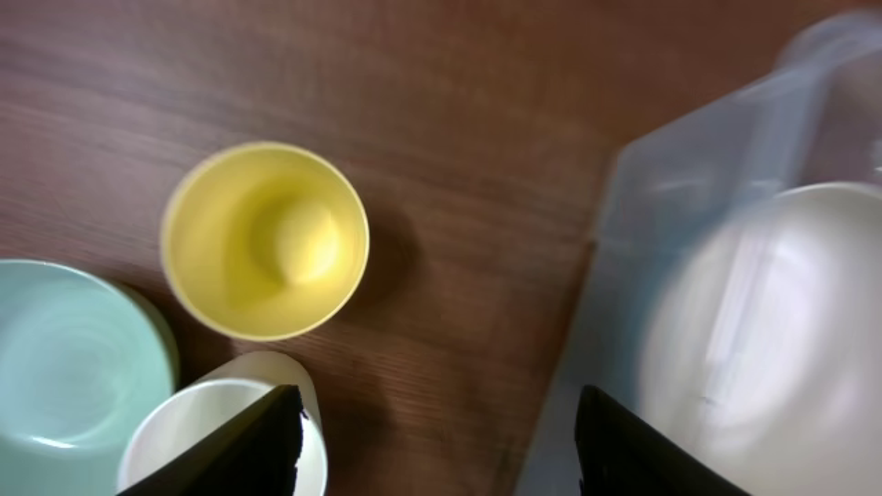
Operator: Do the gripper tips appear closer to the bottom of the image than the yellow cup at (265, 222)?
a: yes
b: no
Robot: a: yes
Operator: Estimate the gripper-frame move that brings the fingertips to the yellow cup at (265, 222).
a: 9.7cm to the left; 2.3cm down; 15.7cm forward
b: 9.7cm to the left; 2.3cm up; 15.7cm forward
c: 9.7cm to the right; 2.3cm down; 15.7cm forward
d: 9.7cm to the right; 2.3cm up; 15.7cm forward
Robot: a: 9.7cm to the left; 2.3cm down; 15.7cm forward
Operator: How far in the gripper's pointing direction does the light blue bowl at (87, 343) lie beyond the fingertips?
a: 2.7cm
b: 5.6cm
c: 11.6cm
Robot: c: 11.6cm
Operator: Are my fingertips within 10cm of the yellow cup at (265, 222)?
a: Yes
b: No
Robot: b: No
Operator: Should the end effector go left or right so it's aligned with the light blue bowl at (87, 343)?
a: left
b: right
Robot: a: left
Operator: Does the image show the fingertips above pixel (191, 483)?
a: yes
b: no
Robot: a: yes
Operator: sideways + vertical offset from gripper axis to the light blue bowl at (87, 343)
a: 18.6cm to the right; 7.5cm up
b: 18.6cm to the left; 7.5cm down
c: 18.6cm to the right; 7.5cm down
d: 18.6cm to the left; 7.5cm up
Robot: b: 18.6cm to the left; 7.5cm down
